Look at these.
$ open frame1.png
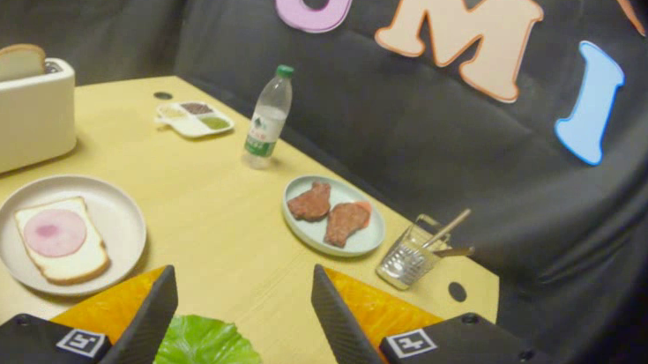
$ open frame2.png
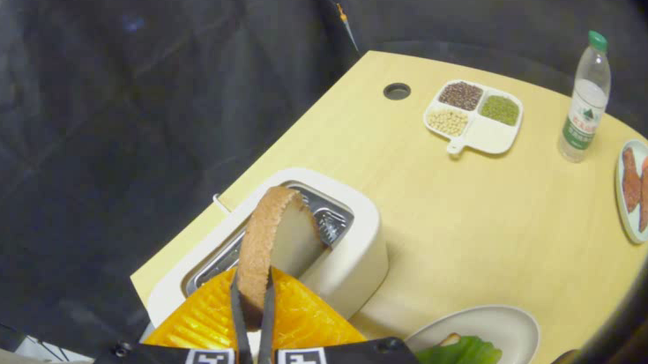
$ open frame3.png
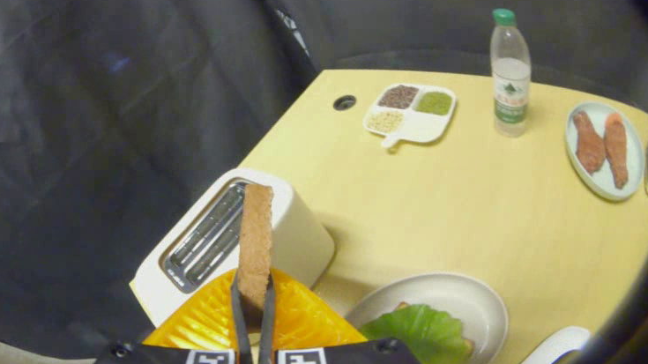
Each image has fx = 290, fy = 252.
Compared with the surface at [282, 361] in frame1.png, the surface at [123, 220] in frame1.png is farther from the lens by 4.4 cm.
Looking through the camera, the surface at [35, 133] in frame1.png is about 26.1 cm away.
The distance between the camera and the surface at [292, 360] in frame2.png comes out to 6.9 cm.
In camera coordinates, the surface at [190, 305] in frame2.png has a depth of 9.7 cm.
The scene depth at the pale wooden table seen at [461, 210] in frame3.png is 36.9 cm.
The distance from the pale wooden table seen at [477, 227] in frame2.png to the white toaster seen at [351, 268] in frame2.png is 23.0 cm.
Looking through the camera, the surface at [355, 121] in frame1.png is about 69.3 cm away.
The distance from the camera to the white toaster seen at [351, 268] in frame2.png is 18.5 cm.
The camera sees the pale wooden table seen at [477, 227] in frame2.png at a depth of 32.9 cm.
